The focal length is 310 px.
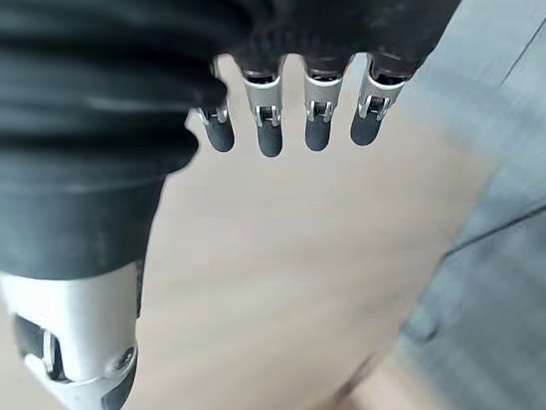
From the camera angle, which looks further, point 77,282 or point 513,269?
point 513,269

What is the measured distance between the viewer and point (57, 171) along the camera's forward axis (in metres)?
0.050

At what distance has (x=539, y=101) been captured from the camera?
0.545 m

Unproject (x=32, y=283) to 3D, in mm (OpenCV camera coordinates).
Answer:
(-53, 17, 66)

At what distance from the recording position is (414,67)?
0.101 meters

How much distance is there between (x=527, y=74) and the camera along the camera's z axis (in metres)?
0.554

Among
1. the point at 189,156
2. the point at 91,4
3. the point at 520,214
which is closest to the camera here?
the point at 91,4

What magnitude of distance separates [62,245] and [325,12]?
0.070m

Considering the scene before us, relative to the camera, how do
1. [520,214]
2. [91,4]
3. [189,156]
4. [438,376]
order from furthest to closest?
[438,376] → [520,214] → [189,156] → [91,4]

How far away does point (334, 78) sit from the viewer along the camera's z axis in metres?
0.118

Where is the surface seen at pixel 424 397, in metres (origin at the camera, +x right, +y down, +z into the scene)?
(0.292, 0.373, 0.614)

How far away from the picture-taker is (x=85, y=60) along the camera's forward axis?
0.045m

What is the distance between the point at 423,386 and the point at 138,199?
76.7 cm

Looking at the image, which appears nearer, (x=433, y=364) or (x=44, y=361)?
(x=44, y=361)

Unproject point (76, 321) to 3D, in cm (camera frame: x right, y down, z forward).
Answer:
(-4.8, 2.9, 7.4)

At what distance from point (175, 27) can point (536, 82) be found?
0.690 metres

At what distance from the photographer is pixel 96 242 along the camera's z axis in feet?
0.207

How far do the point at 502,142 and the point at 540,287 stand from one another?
252 millimetres

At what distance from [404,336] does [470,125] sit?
1.460 ft

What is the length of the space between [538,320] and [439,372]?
20.8cm

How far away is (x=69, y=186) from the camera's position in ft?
0.172

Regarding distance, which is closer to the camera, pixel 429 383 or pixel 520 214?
pixel 520 214

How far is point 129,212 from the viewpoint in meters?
0.065
